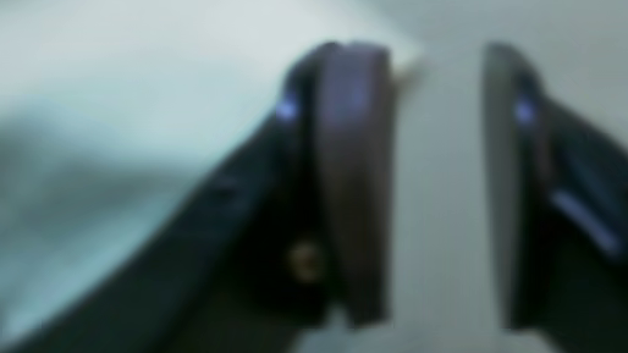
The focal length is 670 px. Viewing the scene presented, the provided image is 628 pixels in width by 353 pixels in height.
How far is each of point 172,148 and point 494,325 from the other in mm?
98

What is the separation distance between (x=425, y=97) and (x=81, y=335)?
132 mm

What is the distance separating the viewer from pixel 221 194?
8.8 centimetres

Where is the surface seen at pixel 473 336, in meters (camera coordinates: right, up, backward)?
(0.042, -0.041, -0.171)

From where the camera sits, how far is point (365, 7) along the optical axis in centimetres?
19.0

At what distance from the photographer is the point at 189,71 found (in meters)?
0.19

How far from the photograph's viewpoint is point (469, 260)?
0.572 ft

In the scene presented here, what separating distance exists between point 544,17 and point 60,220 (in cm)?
14.4

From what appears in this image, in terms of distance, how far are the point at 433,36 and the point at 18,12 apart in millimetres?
117

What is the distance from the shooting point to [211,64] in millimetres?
194

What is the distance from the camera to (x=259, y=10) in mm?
194

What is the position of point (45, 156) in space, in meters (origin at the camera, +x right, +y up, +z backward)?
(-0.071, 0.006, -0.197)

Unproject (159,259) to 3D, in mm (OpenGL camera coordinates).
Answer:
(-16, -9, -79)

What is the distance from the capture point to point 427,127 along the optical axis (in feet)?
0.60

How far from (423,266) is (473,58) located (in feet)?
0.20

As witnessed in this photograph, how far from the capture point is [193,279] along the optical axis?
0.07m

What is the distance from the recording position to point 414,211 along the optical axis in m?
0.18

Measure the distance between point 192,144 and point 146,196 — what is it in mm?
18
